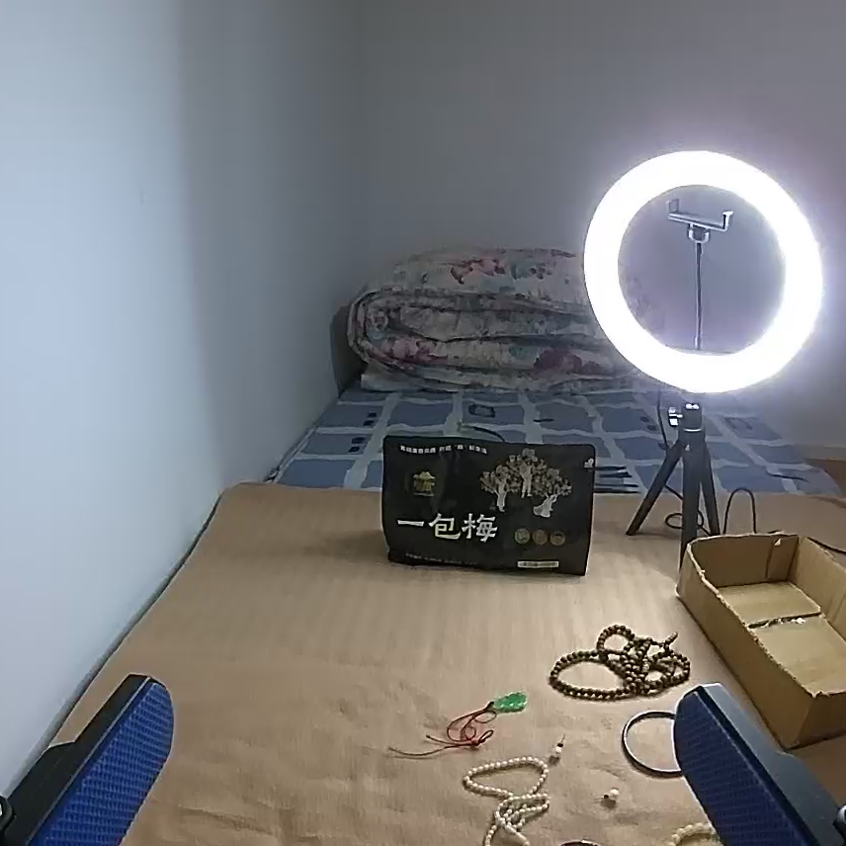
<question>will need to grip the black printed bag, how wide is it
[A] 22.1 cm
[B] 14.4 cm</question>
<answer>B</answer>
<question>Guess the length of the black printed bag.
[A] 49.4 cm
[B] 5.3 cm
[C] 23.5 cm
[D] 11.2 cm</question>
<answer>C</answer>
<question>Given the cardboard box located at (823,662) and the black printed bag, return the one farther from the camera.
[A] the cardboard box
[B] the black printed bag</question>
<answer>B</answer>
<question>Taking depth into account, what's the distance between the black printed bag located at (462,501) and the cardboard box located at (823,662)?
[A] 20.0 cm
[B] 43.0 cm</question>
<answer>B</answer>
